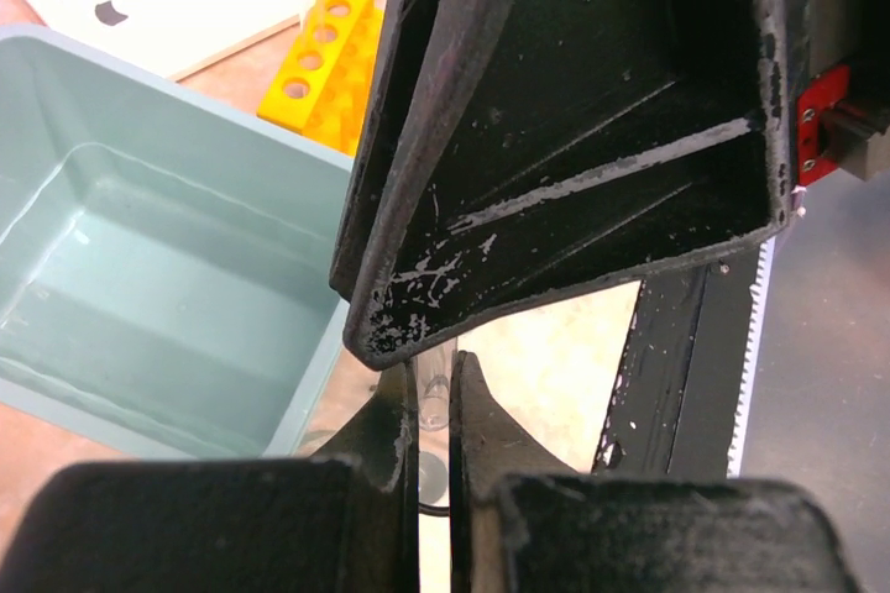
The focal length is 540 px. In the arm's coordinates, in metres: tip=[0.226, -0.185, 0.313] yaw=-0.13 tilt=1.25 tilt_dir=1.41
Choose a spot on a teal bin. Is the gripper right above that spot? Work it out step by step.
Teal bin: at (121, 213)
Going straight down, the gripper lands at: (437, 365)
Offset right in the picture ≈ -0.247 m
Offset up in the picture ≈ 0.197 m
Picture right, in the arm's axes = (cos(yaw), sin(yaw)) = (cos(-0.13), sin(-0.13)) = (0.992, -0.130)
Picture up, in the arm's axes = (-sin(yaw), cos(yaw)) = (0.130, 0.992)
Move = offset right × picture right + offset up × picture up = -0.247 × (0.992, -0.130) + 0.197 × (0.130, 0.992) = (-0.219, 0.228) m
New position = tip + move = (0.226, -0.185) + (-0.219, 0.228) = (0.007, 0.043) m
Distance to move = √((-0.219)² + 0.228²) = 0.316 m
Lined up (within 0.02 m)? 0.316 ≥ 0.02, so no
